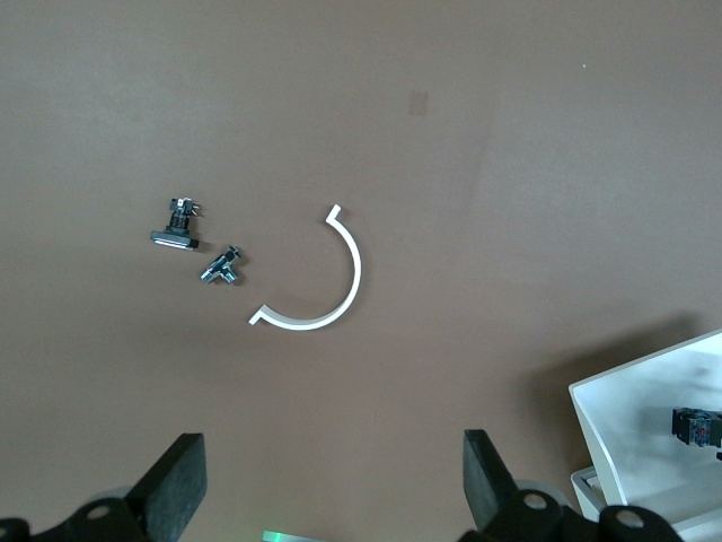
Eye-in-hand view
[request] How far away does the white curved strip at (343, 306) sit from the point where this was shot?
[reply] The depth is 586 mm.
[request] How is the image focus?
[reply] Mostly sharp and clear.
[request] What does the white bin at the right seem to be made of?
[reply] It seems to be made of plastic.
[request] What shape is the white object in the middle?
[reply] It is a curved arc with short ends that bend outward.
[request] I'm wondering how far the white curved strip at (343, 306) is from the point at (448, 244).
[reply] Close to 163 mm.
